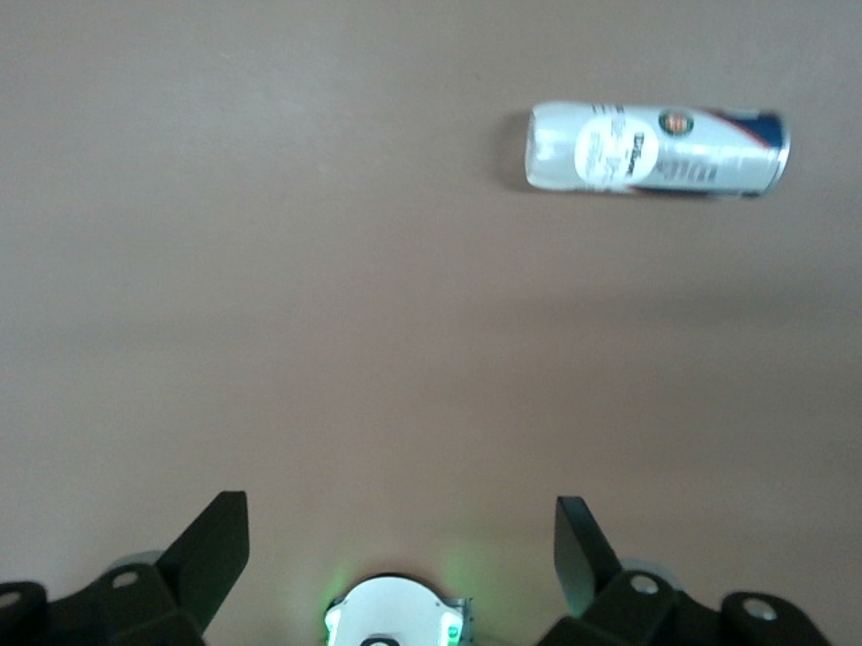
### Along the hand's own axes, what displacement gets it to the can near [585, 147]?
137 mm to the right, 191 mm up, 294 mm forward

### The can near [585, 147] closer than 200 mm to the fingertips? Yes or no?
no

